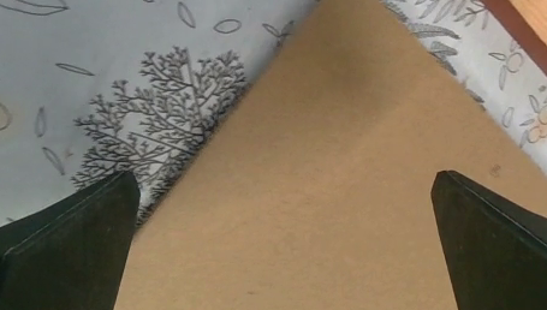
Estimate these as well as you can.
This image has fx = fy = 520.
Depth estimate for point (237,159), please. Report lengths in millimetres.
162 mm
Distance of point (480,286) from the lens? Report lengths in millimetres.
115 mm
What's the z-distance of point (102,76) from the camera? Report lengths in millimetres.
137 mm
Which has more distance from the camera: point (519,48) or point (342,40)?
point (519,48)
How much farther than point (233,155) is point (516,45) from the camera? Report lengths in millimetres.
27 mm
